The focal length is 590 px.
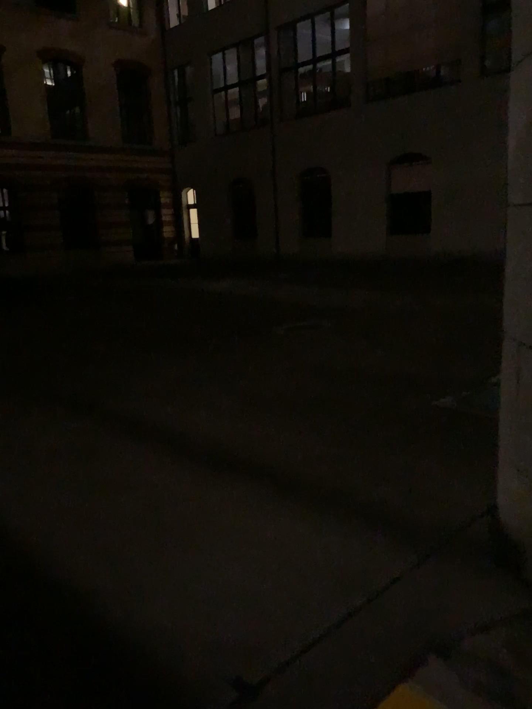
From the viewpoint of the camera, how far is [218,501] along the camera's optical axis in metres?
3.20

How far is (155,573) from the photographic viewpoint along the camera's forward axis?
8.36ft

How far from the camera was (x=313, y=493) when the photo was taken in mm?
3221

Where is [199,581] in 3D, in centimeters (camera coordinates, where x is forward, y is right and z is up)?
(245, -27, -98)

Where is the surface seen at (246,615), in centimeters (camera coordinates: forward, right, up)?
(222, -7, -101)

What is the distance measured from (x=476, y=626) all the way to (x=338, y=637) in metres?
0.49

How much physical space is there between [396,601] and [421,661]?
0.31 metres

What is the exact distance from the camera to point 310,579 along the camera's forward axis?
2.42 metres

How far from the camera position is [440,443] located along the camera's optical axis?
3744mm

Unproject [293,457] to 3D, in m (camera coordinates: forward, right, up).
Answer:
(3.76, 0.18, -0.70)

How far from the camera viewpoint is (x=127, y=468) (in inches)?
148

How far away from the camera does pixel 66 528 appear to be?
3.03 m

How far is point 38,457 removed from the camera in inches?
161

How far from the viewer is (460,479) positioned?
322 cm
